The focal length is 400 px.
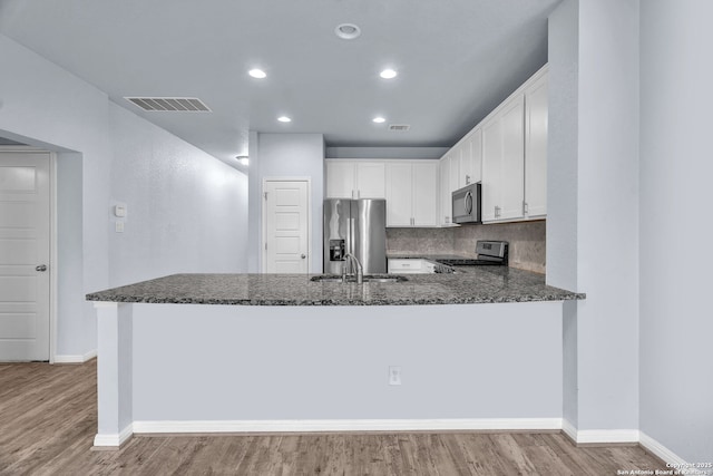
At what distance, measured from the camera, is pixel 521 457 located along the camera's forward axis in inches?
83.0

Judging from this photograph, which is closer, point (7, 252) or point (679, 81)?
point (679, 81)

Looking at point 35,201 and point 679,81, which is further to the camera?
point 35,201

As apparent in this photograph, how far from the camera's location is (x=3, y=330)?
3783 mm

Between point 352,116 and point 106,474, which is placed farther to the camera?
point 352,116

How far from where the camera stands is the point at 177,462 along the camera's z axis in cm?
208

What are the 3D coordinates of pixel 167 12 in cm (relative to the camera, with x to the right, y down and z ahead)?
(-115, -137, 244)

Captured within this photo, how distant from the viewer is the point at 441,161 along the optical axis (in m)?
5.41

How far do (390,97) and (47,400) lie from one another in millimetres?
3702

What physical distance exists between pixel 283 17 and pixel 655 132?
221 centimetres

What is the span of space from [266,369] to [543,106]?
2380mm

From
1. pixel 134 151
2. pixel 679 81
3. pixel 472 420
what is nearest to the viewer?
pixel 679 81

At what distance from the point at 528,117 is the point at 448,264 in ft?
5.97

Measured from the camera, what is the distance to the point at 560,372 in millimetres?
2391

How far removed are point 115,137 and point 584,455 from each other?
4.79 meters

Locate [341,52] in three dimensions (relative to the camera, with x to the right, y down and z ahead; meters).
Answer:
(-0.11, -1.36, 2.94)

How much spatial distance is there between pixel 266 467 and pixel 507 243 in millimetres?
3062

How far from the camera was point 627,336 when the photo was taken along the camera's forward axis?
2.21 m

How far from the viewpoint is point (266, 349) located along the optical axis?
93.2 inches

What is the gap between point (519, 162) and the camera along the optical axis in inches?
115

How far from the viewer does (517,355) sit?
240 centimetres

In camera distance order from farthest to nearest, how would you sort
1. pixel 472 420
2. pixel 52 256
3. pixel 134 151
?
pixel 134 151, pixel 52 256, pixel 472 420

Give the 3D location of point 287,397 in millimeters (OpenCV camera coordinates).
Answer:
(-406, 944, 2371)
